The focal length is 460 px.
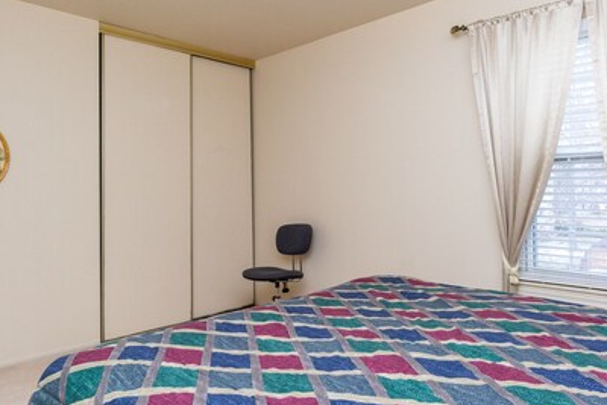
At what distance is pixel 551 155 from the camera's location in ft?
9.45

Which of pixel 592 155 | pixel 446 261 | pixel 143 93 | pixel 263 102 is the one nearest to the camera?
pixel 592 155

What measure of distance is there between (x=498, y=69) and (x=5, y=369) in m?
4.14

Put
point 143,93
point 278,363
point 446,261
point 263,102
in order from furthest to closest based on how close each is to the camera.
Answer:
point 263,102
point 143,93
point 446,261
point 278,363

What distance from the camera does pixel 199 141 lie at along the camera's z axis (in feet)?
15.2

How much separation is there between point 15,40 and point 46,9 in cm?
36

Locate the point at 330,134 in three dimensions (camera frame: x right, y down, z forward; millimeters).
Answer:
(255, -654, 4331)

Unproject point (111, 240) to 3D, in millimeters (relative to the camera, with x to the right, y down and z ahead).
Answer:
(-1682, 329, 4059)

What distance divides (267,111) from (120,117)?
154 cm

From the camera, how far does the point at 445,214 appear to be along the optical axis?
11.5 ft

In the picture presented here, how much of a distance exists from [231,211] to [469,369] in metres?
3.73

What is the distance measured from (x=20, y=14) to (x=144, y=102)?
1.13 m

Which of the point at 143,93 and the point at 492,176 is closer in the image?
the point at 492,176

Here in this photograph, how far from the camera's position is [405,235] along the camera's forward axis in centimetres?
375

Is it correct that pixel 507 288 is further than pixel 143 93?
No

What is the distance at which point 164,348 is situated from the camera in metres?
1.67

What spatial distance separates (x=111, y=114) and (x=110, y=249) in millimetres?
1187

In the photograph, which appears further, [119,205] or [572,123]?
[119,205]

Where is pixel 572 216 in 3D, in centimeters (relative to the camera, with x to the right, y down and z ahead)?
(174, 9, 292)

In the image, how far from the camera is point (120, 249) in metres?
4.11

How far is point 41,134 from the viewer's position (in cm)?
366

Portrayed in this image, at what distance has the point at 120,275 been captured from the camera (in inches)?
162

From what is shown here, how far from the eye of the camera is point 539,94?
2.92m
